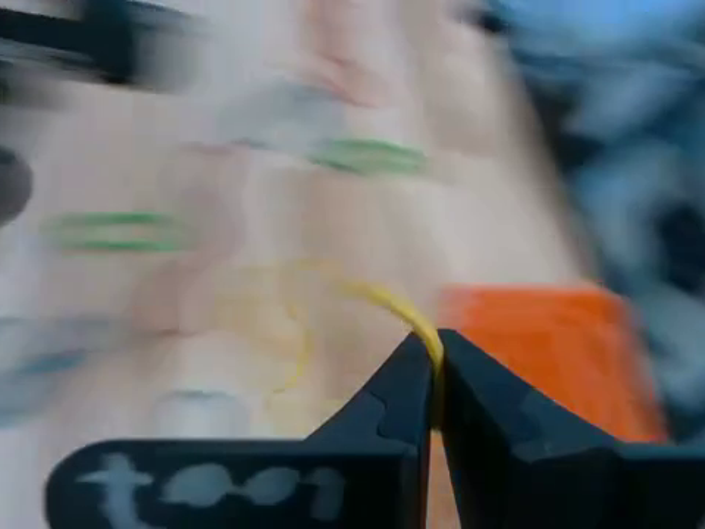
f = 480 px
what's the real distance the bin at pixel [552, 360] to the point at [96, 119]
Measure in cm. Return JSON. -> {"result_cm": 37.7}
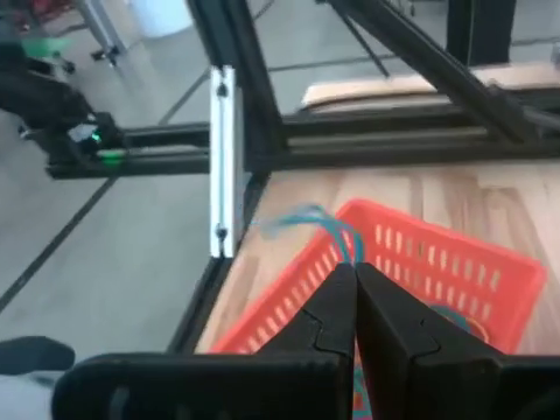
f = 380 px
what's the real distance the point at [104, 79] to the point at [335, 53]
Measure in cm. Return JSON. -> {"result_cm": 208.1}
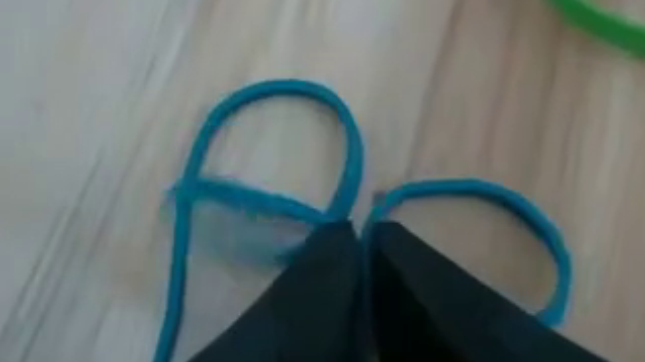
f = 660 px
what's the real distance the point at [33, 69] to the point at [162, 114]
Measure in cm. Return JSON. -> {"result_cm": 2.4}
